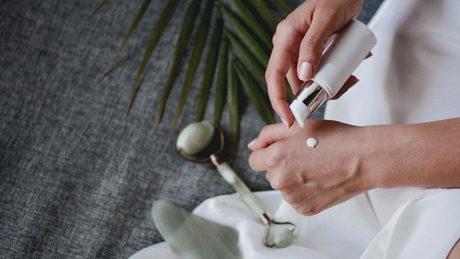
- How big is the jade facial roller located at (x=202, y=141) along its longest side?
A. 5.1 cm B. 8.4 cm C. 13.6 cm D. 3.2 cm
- C. 13.6 cm
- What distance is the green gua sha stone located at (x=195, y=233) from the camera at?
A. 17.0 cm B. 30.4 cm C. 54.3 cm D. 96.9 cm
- B. 30.4 cm
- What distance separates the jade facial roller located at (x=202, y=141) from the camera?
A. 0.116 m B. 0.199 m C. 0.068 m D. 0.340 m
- D. 0.340 m
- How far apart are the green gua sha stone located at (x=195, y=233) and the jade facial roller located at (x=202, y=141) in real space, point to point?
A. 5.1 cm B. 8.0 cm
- B. 8.0 cm
